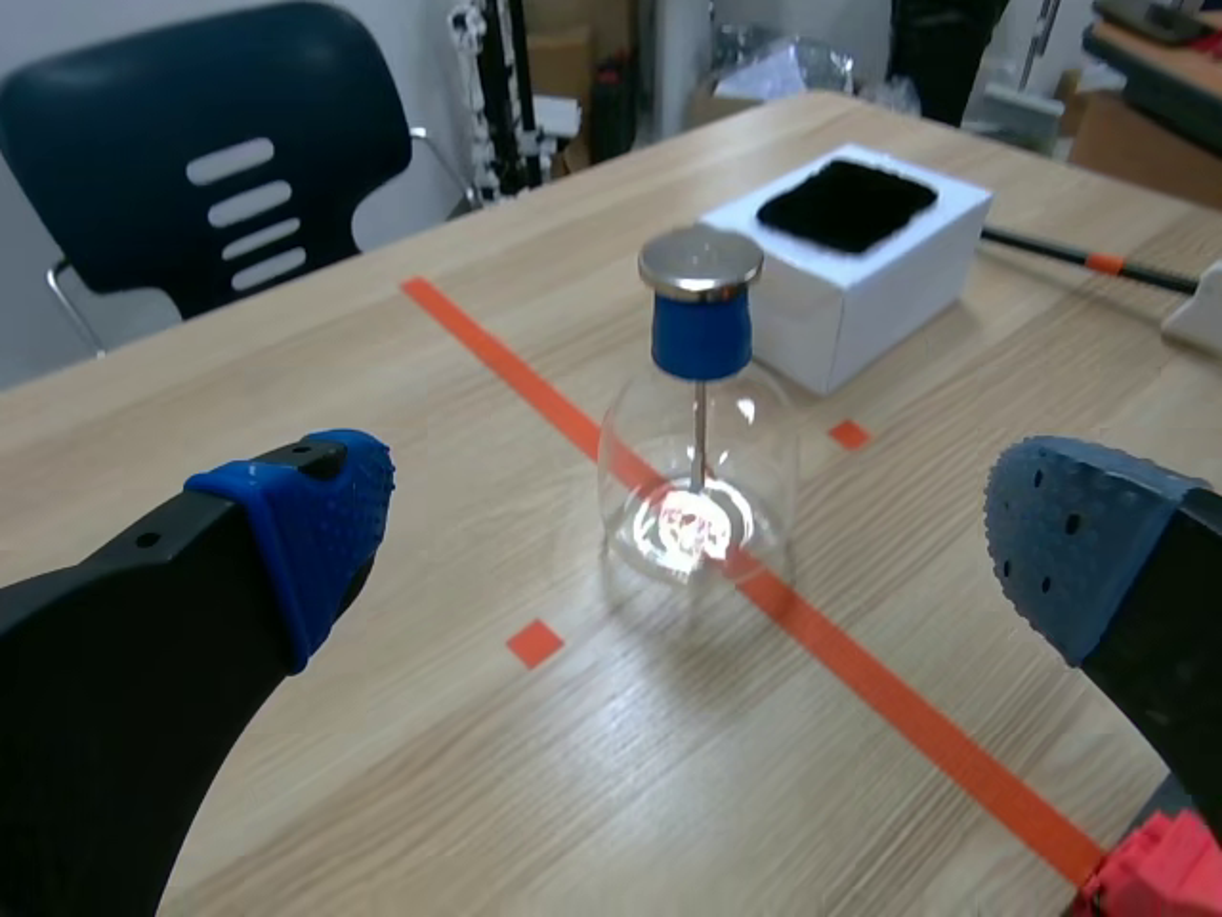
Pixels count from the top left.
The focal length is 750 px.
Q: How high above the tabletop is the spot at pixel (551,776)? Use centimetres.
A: It's 0.0 centimetres up.
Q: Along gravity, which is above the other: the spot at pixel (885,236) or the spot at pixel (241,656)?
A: It's the spot at pixel (241,656).
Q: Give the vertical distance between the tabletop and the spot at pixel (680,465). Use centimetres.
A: It's 7.8 centimetres up.
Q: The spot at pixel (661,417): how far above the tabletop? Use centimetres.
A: It's 9.1 centimetres up.
